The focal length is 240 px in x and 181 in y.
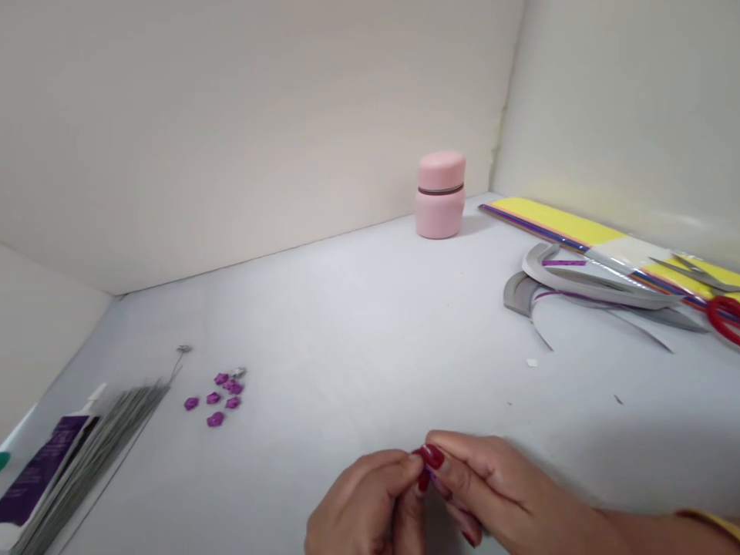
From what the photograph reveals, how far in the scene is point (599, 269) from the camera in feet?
1.080

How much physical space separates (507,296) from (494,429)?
0.185 m

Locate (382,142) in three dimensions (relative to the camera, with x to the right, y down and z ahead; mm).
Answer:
(27, -422, 565)

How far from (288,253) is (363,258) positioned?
0.161 metres

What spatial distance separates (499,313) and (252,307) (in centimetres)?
34.4

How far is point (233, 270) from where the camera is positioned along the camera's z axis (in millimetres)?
445

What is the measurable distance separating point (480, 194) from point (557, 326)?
446 millimetres

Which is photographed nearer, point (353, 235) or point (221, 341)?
point (221, 341)

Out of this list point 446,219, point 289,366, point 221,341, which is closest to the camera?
point 289,366

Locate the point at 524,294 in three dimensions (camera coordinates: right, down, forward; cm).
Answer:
(19.3, 2.8, 30.8)

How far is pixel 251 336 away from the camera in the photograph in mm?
319

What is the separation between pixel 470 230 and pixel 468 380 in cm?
33.3

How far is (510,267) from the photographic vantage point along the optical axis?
364mm

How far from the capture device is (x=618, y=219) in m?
0.365

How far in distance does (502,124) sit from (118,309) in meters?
0.818

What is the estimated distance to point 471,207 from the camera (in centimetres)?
50.8

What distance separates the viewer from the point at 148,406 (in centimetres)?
26.3

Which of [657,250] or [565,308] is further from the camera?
[657,250]

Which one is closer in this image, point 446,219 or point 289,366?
point 289,366

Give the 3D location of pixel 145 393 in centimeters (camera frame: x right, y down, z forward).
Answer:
(-26.0, 17.8, 26.8)

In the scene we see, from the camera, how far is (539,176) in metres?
0.432

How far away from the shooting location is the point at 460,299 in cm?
32.3

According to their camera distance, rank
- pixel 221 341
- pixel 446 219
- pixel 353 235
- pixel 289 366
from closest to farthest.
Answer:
pixel 289 366
pixel 221 341
pixel 446 219
pixel 353 235
